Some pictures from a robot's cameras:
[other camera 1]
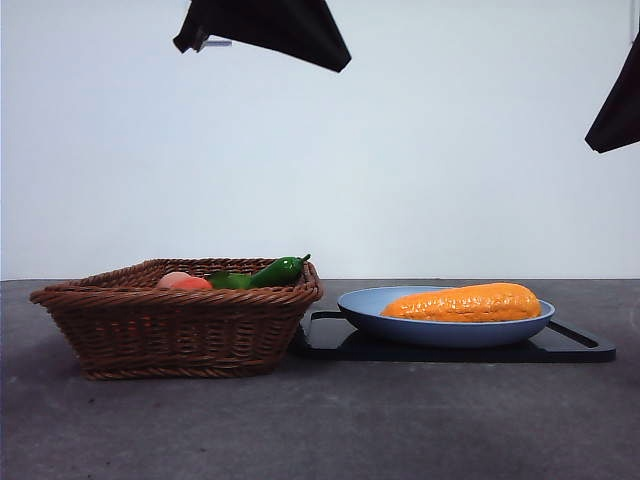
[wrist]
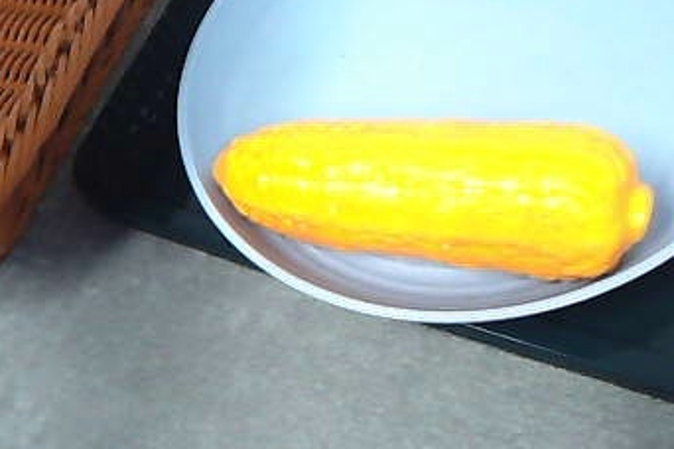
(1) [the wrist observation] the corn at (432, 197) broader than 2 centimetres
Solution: Yes
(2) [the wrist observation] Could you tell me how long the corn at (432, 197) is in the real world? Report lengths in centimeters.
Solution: 13.0 centimetres
